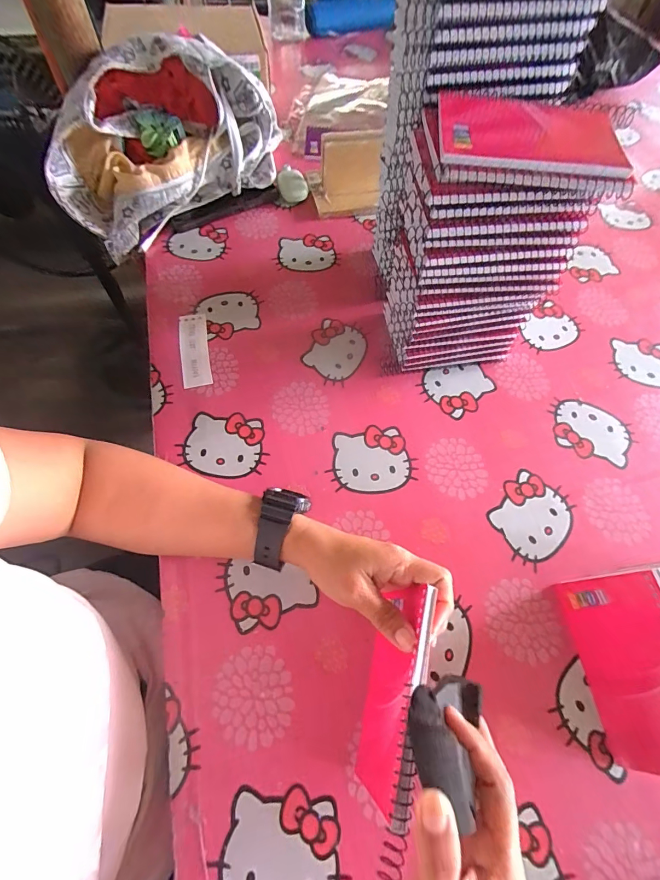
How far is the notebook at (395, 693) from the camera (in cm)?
26.4
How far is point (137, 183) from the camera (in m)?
0.43
